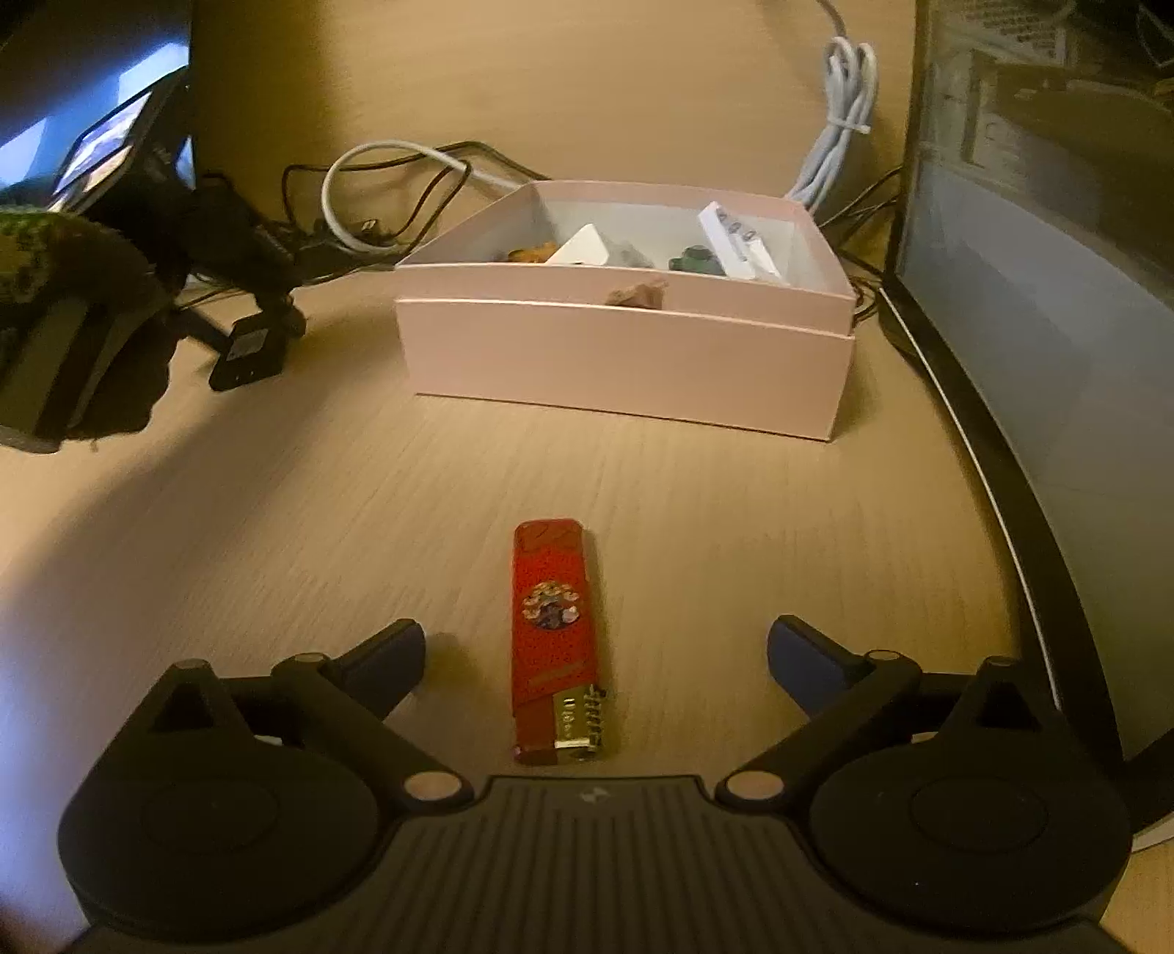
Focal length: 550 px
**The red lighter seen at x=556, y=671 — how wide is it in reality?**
2.2 cm

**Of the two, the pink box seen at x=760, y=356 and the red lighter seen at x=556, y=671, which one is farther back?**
the pink box

